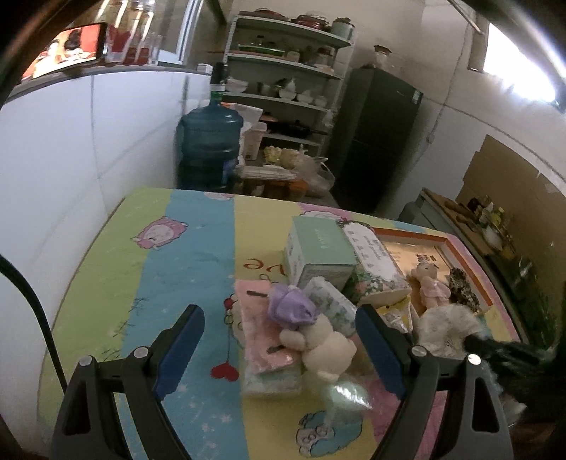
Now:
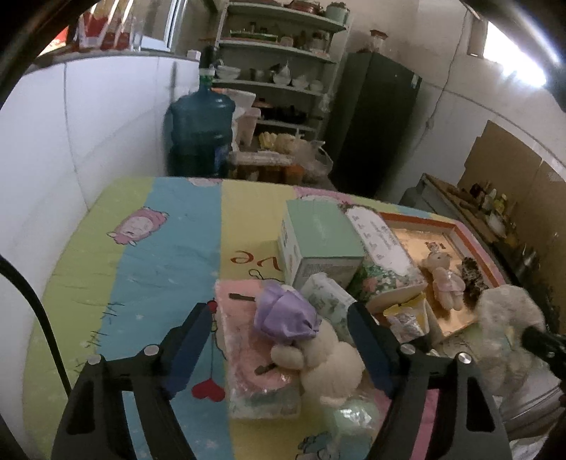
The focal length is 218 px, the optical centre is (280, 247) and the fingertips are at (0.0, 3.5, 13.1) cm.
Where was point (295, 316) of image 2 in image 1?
[299, 307]
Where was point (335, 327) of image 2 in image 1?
[330, 320]
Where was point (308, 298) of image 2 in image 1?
[309, 296]
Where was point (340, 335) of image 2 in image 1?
[335, 326]
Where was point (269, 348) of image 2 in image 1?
[278, 332]
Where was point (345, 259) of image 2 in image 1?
[341, 266]
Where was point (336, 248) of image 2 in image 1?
[333, 257]
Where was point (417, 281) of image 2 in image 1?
[402, 286]
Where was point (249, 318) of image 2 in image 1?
[262, 309]
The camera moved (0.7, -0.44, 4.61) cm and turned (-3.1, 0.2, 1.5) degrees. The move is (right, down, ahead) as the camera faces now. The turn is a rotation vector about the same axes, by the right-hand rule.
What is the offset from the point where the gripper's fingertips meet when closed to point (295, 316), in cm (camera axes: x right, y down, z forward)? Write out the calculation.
Same point in image 1: (299, 307)
Lens distortion: small
With the camera's turn undone = (299, 307) rotated by (3.1, -0.2, -1.5) degrees = (299, 294)
Disparity in y = 294 − 316 = -22 px
Pixels from centre = 294 − 247 = 47 px
Depth = (focal length × move down − pixels from centre × move ahead) / disparity = (218 × (-0.44) − 47 × 4.61) / (-22) = (-95.92 − 216.67) / (-22) = -312.59 / (-22) = 14.2 cm
Right of the camera ≈ 1.0 cm
Down from the camera ≈ 4.7 cm
Offset = (right, down, depth) − fingertips = (1.0, 4.7, 14.2) − (0.0, 3.5, 13.1) = (1.0, 1.2, 1.1) cm
If I closed now, would that point be between the fingertips? maybe
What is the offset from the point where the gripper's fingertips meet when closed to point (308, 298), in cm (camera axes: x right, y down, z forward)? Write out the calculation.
Same point in image 1: (309, 296)
Lens distortion: small
With the camera's turn undone = (309, 296) rotated by (3.1, -0.2, -1.5) degrees = (309, 283)
Disparity in y = 283 − 298 = -15 px
Pixels from centre = 283 − 247 = 36 px
Depth = (focal length × move down − pixels from centre × move ahead) / disparity = (218 × (-0.44) − 36 × 4.61) / (-15) = (-95.92 − 165.96) / (-15) = -261.88 / (-15) = 17.5 cm
Right of the camera = (x − centre x) × depth / focal length = (308 − 280) × 17.5 / 218 = 2.2 cm
Down from the camera = (y − centre y) × depth / focal length = (298 − 247) × 17.5 / 218 = 4.1 cm
Offset = (right, down, depth) − fingertips = (2.2, 4.1, 17.5) − (0.0, 3.5, 13.1) = (2.2, 0.6, 4.4) cm
If I closed now, would that point be between the fingertips? no
